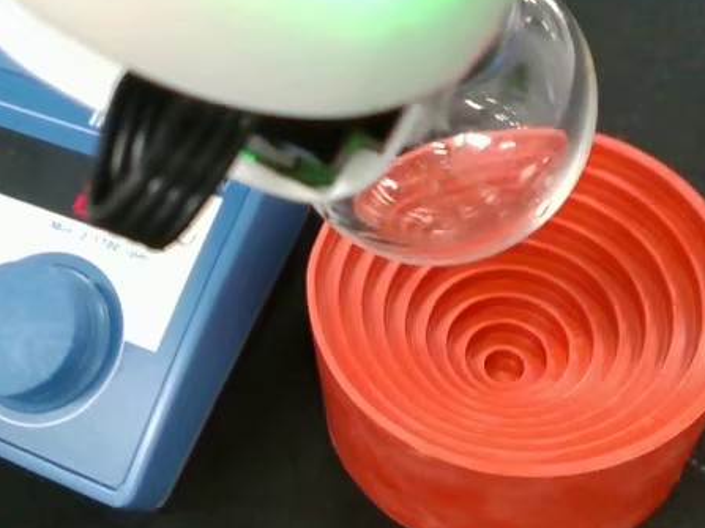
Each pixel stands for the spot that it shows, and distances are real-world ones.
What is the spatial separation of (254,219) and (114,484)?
0.224ft

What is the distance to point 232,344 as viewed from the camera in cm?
23.4

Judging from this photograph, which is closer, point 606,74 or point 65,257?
point 65,257

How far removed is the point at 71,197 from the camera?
235 mm

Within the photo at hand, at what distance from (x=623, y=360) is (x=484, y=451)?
4.7 cm

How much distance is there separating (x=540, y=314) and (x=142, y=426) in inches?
4.02

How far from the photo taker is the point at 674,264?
0.225m

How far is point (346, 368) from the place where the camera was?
0.683ft

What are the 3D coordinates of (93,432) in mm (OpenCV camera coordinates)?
(-59, 38, 217)

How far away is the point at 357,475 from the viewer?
234 millimetres

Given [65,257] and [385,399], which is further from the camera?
[65,257]

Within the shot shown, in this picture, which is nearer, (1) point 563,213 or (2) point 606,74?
(1) point 563,213

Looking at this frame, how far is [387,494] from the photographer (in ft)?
0.736

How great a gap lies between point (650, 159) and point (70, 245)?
0.459ft

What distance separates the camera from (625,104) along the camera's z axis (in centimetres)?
30.7

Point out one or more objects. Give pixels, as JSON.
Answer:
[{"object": "clear round-bottom flask", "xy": [484, 171]}, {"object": "red ribbed ring stand", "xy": [532, 377]}]

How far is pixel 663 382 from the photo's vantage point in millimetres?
207

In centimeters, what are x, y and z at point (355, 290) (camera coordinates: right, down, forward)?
(0.1, 0.6, 22.5)
